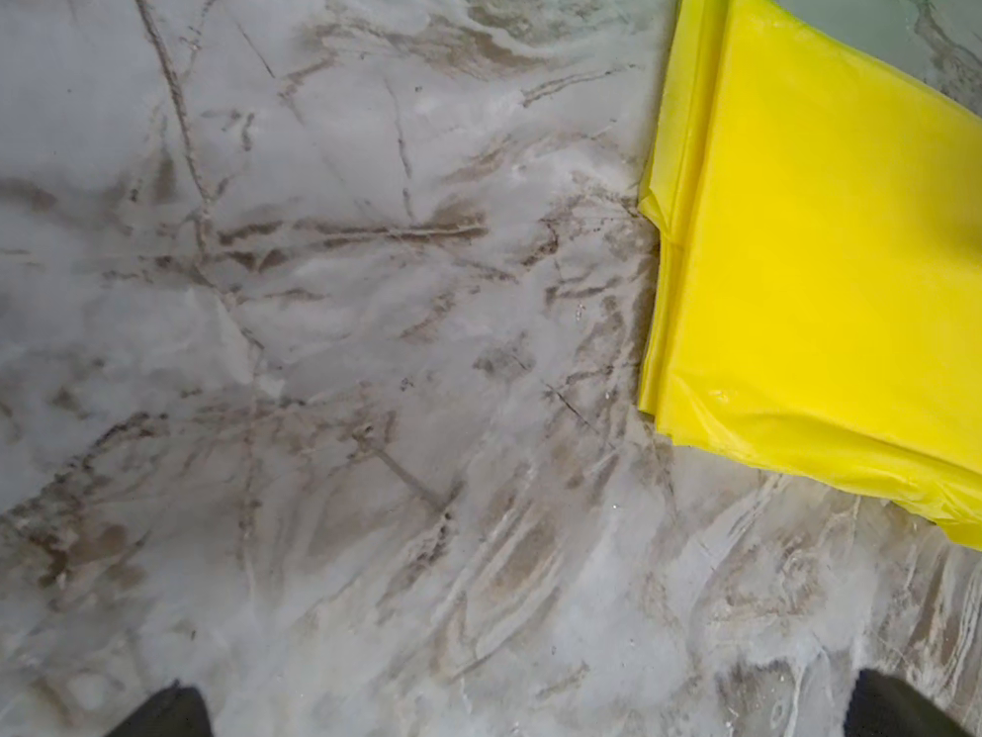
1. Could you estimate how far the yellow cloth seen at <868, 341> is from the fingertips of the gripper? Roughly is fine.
around 210 mm
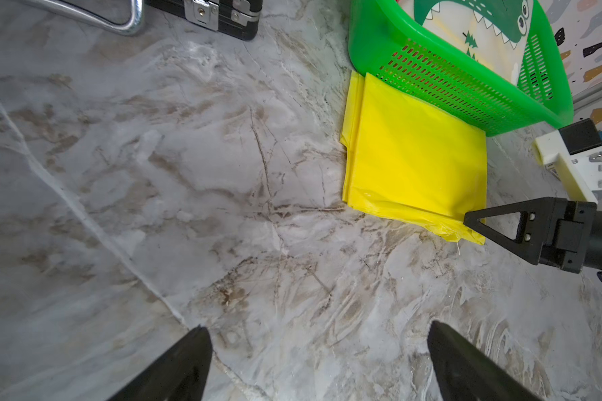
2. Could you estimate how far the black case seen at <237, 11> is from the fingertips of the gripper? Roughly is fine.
around 262 mm
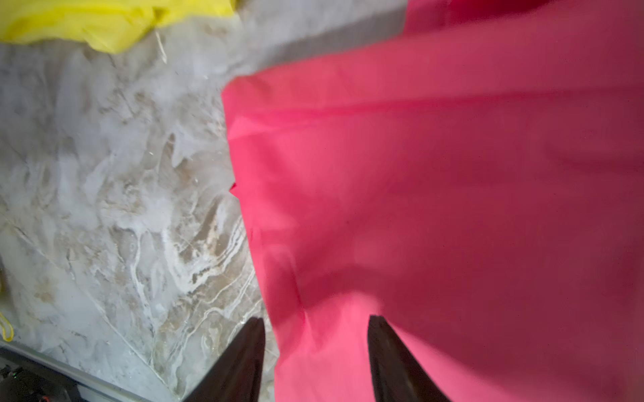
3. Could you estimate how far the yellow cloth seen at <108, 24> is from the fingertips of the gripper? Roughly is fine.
around 182 mm
